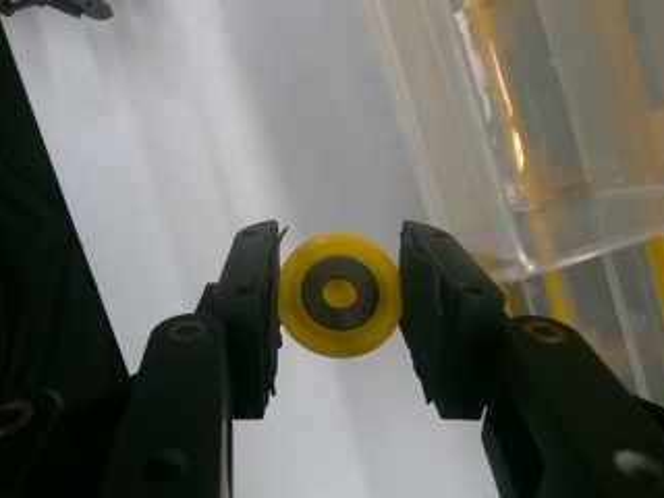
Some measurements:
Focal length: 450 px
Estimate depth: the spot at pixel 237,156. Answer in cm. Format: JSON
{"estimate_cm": 39}
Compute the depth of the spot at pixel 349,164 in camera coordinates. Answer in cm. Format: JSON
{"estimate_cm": 39}
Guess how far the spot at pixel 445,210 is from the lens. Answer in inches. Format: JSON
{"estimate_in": 16}
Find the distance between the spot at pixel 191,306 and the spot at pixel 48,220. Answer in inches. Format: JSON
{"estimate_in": 7}
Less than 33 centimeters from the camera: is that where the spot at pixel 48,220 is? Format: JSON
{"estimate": false}
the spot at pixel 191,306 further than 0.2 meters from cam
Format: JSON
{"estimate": true}
